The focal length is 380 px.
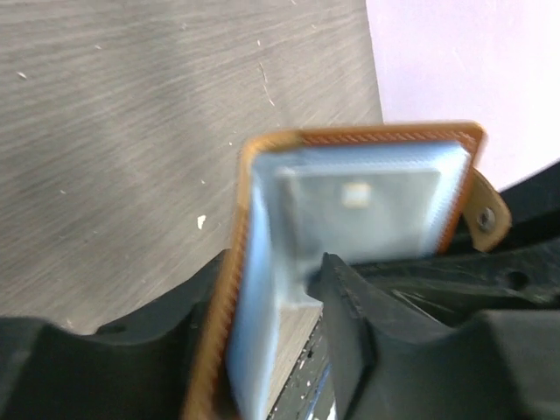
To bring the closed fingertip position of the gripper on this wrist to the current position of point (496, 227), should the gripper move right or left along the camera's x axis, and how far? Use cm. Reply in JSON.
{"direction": "right", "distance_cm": 8.4}

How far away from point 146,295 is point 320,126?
0.295 metres

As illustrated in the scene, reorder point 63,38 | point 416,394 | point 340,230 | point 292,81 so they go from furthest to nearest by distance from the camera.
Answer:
point 292,81
point 63,38
point 340,230
point 416,394

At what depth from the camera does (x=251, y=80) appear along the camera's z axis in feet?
1.043

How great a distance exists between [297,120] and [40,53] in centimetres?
25.3

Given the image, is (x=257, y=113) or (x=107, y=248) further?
(x=257, y=113)

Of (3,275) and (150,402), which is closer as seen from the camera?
(150,402)

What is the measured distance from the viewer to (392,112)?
687 millimetres

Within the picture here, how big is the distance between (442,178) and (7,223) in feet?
0.562

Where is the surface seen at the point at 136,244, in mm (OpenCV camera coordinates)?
(-81, 20, 215)

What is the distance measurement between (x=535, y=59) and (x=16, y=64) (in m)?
0.668

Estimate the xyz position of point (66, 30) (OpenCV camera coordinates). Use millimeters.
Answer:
(-102, -86, 181)

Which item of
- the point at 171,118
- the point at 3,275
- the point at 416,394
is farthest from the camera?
the point at 171,118

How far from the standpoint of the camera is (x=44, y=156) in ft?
0.561

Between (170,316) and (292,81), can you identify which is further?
(292,81)

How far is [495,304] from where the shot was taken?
146 millimetres

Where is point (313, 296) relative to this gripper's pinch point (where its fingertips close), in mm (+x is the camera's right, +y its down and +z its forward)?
(15, 17, 8)

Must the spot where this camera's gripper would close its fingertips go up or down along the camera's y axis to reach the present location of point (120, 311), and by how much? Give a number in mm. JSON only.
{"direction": "down", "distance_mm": 36}

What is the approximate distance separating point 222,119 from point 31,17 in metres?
0.135

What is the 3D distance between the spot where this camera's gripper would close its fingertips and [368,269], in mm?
36

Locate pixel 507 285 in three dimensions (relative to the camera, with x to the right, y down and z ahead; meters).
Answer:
(0.087, 0.029, 0.142)

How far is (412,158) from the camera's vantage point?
4.62 inches

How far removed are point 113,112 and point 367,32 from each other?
1.729ft

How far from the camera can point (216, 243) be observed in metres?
0.275

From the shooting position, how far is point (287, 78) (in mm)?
373

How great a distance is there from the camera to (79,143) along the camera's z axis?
0.186 meters

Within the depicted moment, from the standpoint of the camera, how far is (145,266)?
21.9 centimetres
